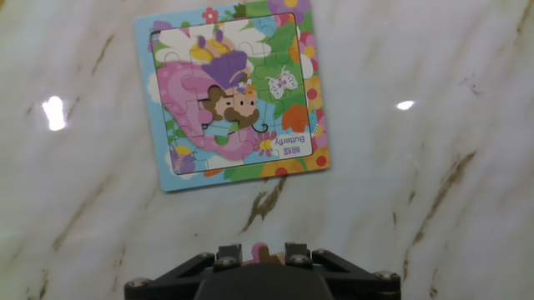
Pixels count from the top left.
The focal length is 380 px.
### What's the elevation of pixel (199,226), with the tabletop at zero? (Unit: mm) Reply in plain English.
Pixel (199,226) is 0 mm above the tabletop.

